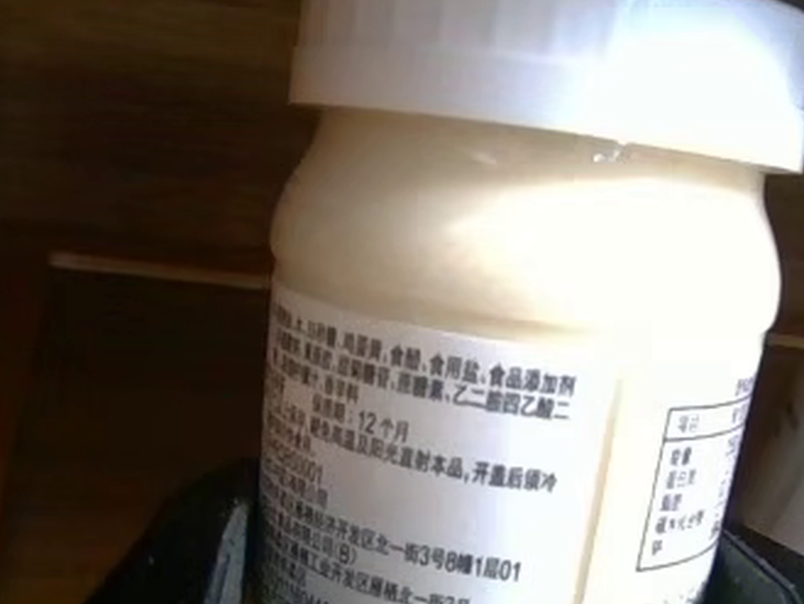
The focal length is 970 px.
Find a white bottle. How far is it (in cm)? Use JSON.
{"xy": [524, 297], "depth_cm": 7.5}
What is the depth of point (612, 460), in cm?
8.0
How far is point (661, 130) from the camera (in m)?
0.073
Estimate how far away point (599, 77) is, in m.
0.071
